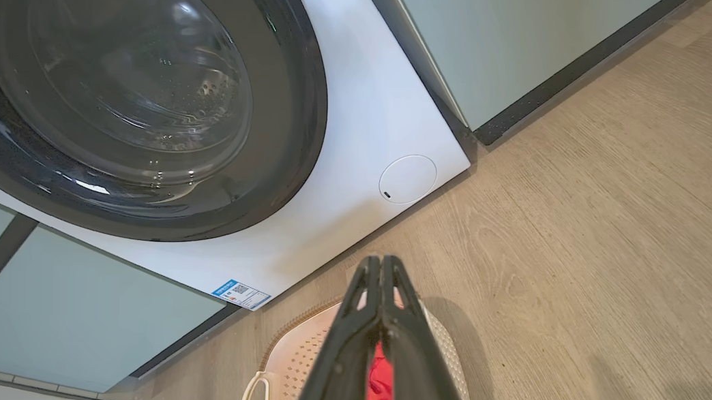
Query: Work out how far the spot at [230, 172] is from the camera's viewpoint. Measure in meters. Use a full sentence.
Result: The spot at [230, 172] has a depth from the camera of 0.538 m.
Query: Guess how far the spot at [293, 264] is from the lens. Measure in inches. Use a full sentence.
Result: The range from the camera to the spot at [293, 264] is 28.7 in.
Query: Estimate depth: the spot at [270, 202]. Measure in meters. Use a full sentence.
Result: The depth of the spot at [270, 202] is 0.557 m.
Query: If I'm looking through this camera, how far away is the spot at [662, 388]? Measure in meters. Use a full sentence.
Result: The spot at [662, 388] lies at roughly 0.327 m from the camera.
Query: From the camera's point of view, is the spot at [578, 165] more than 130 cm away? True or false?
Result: False
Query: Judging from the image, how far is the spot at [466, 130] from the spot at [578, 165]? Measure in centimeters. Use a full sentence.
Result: The Euclidean distance from the spot at [466, 130] to the spot at [578, 165] measures 19.5 cm.
